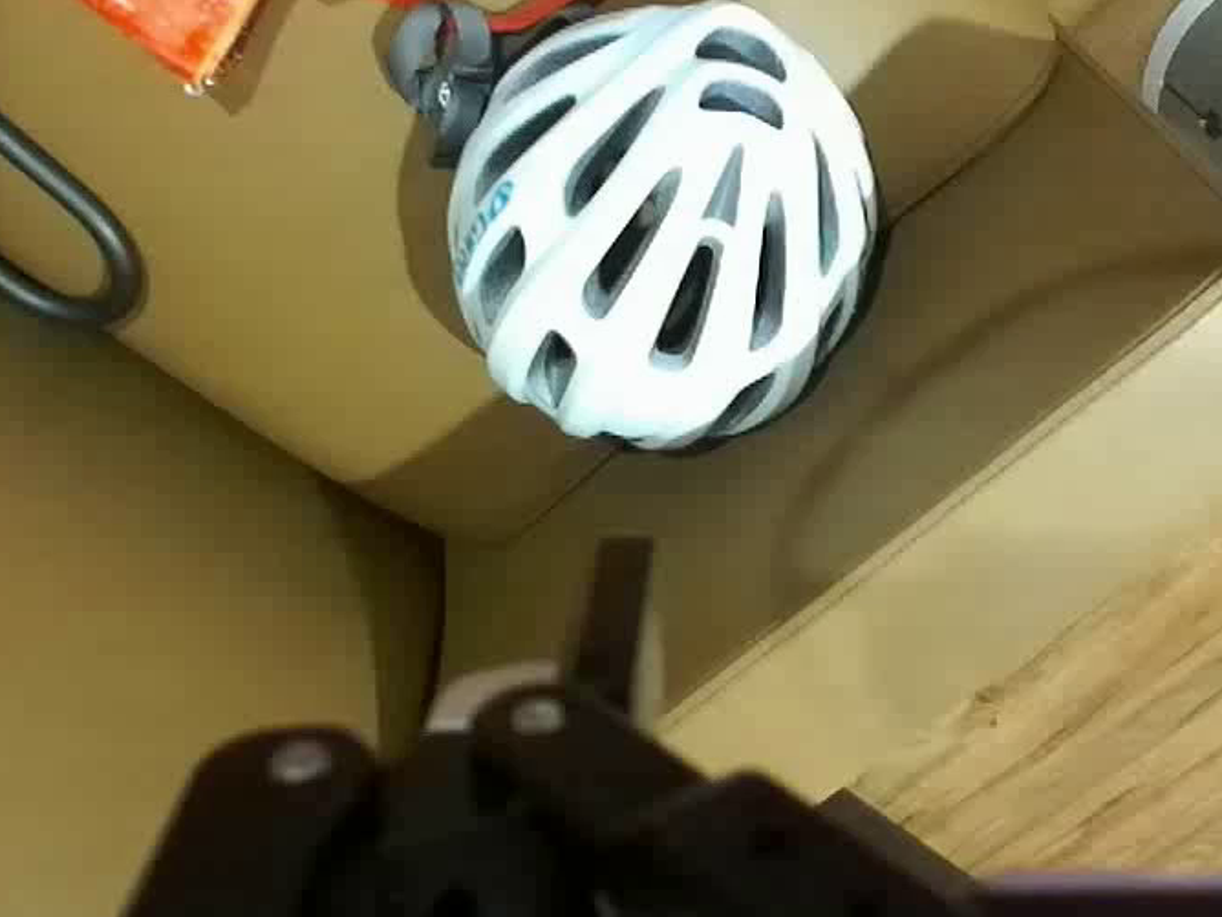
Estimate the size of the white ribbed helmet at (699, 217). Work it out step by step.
Physical span ≈ 20.7 cm
Opposite edges: (454, 275), (873, 177)
Apparent span = √((873 − 454)² + (275 − 177)²) = 430 px
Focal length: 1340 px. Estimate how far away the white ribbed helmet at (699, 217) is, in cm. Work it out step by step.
Depth = focal length × physical span ÷ apparent span = 1340 × 20.7 ÷ 430 = 64.5 cm
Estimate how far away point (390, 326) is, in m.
0.755
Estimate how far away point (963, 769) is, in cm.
139.9
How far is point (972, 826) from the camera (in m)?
1.443
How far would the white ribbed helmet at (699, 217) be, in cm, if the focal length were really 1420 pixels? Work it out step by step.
Depth = focal length × physical span ÷ apparent span = 1420 × 20.7 ÷ 430 = 68.4 cm
